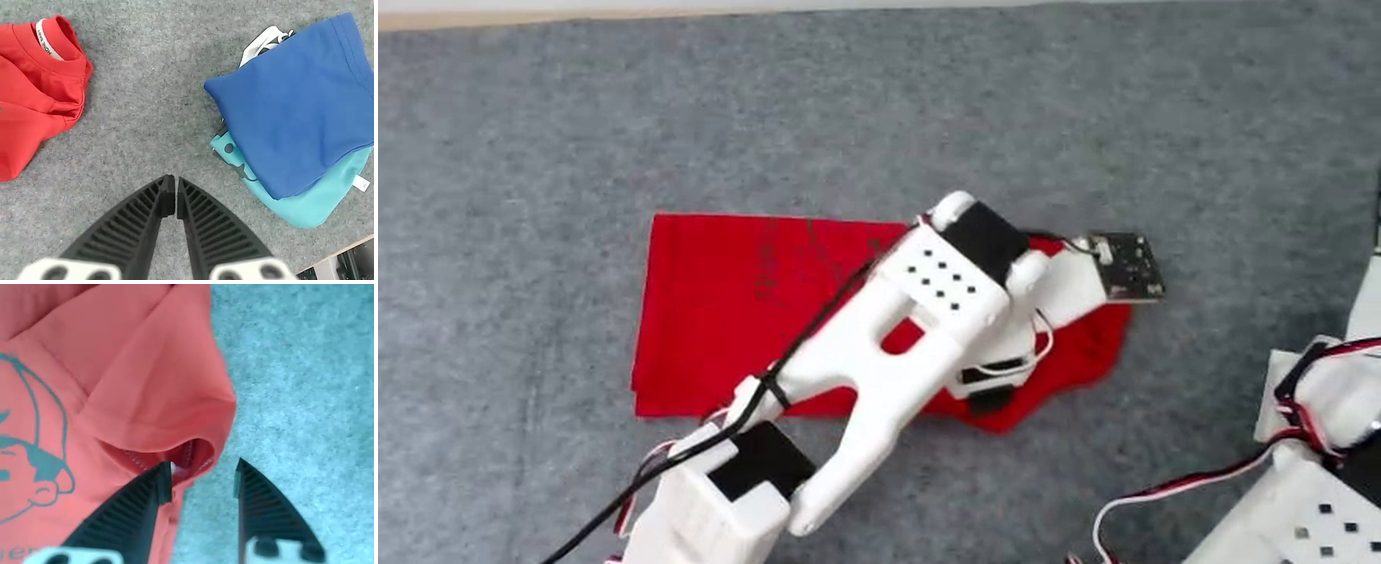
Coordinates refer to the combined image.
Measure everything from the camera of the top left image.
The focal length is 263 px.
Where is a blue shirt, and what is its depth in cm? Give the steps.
Pixel: (297, 111)
Opposite edges: (276, 47), (336, 161)
Span in pixels = sqrt((336 - 276)^2 + (161 - 47)^2) = 129 px
Actual span: about 12.9 cm
Depth = focal length * actual span / span in pixels = 263 * 12.9 / 129 = 26.3 cm
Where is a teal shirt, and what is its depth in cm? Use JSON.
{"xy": [309, 205], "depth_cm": 26.5}
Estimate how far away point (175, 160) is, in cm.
29.4
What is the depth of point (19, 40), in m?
0.247
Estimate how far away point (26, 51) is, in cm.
24.7
